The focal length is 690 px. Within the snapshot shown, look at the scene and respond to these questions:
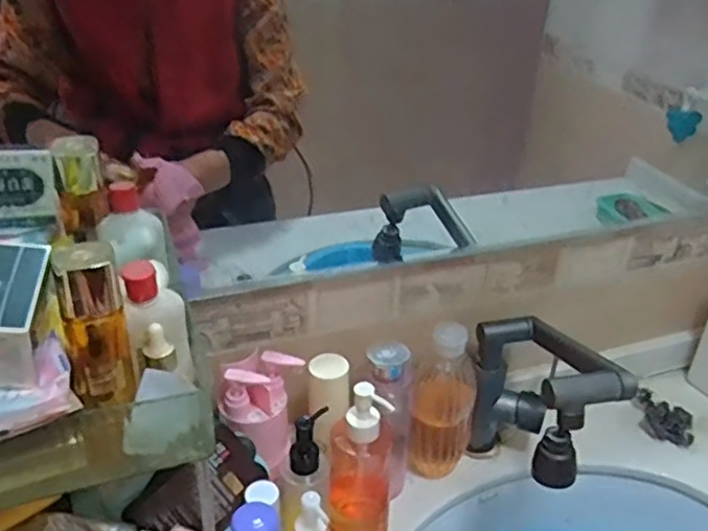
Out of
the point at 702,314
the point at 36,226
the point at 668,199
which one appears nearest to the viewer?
the point at 36,226

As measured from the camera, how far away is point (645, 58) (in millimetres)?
1315

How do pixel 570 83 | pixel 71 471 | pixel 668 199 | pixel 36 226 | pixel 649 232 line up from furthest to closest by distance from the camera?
pixel 570 83
pixel 668 199
pixel 649 232
pixel 36 226
pixel 71 471

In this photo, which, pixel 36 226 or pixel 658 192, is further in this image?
pixel 658 192

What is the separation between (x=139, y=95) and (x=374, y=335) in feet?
2.019

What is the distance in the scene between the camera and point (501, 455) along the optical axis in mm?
816

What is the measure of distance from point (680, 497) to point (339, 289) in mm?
476

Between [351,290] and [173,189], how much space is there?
381 millimetres

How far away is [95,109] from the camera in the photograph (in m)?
1.180

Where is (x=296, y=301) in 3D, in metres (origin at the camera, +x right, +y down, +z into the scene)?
(-0.056, 0.036, 0.679)

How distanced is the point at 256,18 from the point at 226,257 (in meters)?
0.394

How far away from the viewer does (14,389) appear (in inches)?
18.04

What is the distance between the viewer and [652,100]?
136.5 cm

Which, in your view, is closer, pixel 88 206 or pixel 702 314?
pixel 88 206

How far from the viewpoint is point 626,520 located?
810mm

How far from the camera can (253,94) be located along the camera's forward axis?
114.5cm

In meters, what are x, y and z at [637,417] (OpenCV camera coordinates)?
(0.360, 0.194, 0.862)

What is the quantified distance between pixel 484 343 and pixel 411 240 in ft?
1.743

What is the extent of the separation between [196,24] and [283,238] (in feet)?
1.226

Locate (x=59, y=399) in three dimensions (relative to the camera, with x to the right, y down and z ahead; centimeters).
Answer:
(-19.1, 8.7, 45.1)

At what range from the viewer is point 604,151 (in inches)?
64.58

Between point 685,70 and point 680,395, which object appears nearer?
point 680,395

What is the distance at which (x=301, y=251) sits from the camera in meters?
1.209
